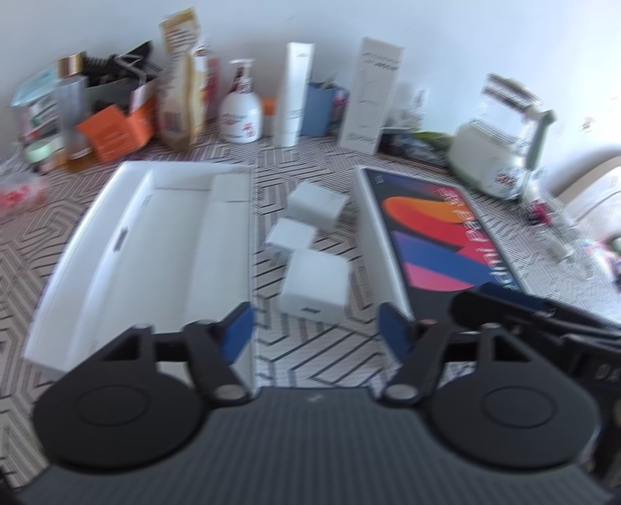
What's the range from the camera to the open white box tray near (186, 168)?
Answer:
31.9 cm
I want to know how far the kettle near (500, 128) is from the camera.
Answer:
44.2 cm
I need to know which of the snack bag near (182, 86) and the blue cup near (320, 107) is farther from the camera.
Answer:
the blue cup
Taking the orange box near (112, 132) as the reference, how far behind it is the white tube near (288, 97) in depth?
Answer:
10.3 cm
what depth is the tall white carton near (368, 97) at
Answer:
45.9 cm
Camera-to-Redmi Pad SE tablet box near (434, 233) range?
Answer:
29.6 cm
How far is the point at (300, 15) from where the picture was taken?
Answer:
43.6 cm
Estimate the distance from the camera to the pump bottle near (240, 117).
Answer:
43.5 cm
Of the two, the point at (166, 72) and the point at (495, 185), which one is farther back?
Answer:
the point at (495, 185)
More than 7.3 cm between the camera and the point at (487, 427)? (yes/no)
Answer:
no
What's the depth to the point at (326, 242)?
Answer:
31.6 cm
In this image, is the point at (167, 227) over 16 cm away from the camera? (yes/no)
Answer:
yes
